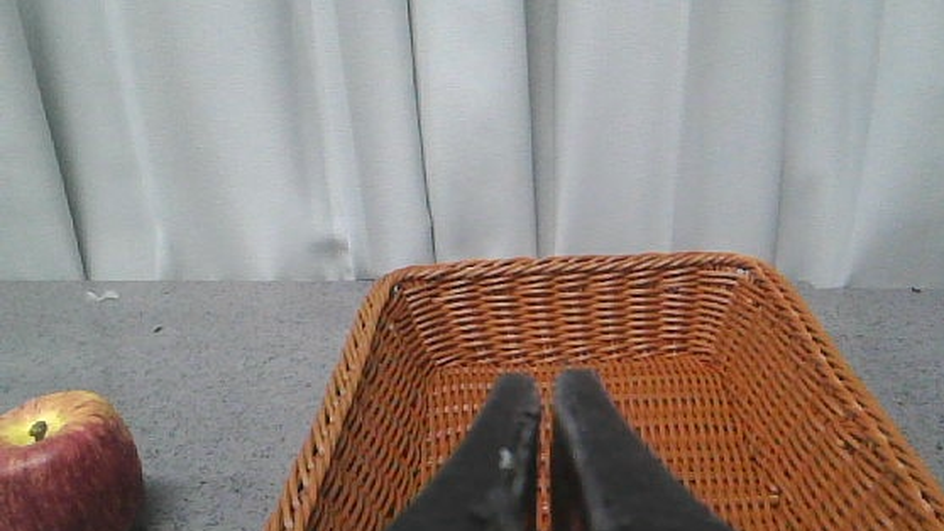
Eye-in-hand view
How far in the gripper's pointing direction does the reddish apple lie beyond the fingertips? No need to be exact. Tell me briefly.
About 0.20 m.
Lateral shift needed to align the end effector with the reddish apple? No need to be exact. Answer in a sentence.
That's 0.19 m to the left.
